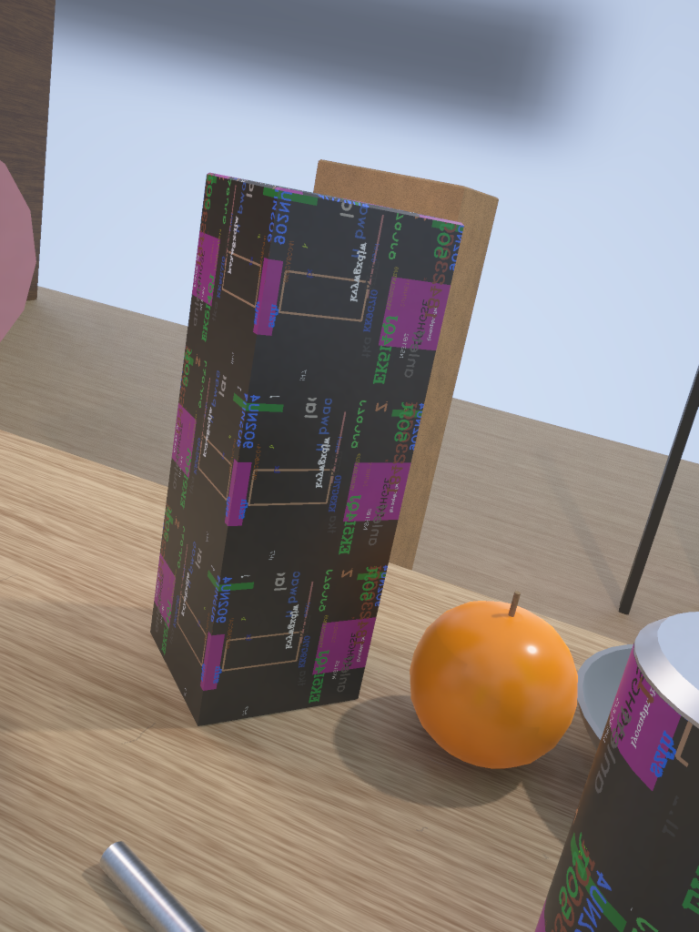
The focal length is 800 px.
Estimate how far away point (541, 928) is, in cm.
21.3
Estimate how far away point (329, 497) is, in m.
0.30
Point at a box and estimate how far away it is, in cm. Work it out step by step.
Position in the image: (293, 441)
Edges: (234, 719), (335, 198)
Size in pixels = √((335 - 234)² + (719 - 198)²) = 531 px
Physical size ≈ 20.2 cm
Distance = focal length × physical size / size in pixels = 800 × 20.2 / 531 = 30.4 cm
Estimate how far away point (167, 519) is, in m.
0.35
